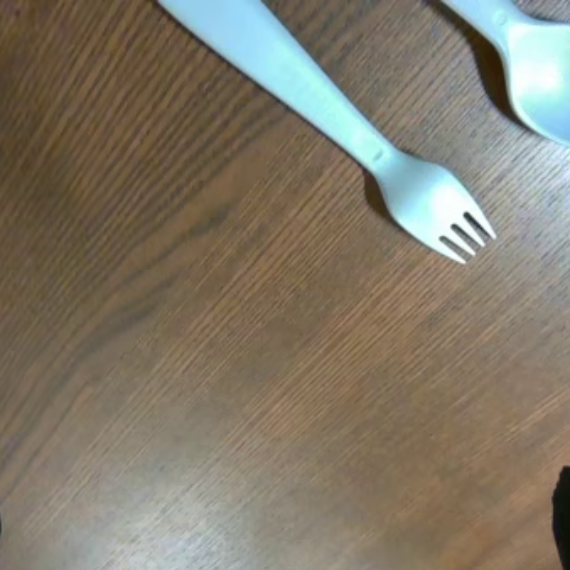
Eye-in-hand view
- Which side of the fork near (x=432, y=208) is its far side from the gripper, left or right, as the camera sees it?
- Right.
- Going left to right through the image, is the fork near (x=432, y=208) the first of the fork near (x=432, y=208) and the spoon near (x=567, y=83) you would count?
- Yes.
